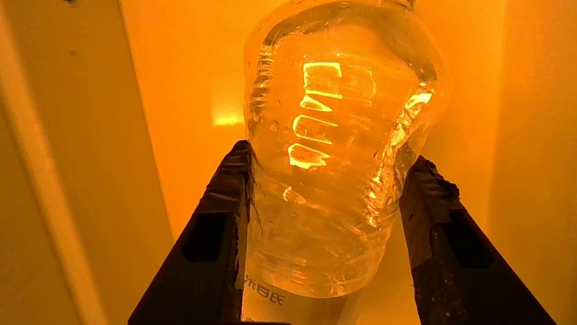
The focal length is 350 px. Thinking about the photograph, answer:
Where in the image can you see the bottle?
(334,158)

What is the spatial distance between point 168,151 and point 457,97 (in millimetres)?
148

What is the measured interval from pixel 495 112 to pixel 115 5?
0.606ft

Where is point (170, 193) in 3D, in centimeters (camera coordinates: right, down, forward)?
(-6.8, 1.8, 20.0)

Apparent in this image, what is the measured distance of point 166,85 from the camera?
0.181m

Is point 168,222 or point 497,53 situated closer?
point 497,53

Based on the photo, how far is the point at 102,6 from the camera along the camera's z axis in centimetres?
16.5

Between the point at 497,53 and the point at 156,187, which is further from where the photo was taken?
the point at 156,187

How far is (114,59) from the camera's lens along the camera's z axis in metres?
0.171

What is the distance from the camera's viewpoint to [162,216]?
0.201 m

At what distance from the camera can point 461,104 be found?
0.502 ft

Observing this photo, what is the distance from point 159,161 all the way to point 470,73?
0.529ft

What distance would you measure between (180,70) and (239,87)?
0.102 ft

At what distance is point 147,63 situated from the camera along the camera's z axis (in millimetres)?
179

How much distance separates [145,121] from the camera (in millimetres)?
188

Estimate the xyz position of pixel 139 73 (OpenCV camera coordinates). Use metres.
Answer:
(-0.077, -0.046, 0.181)

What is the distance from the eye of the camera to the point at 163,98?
18.3 cm
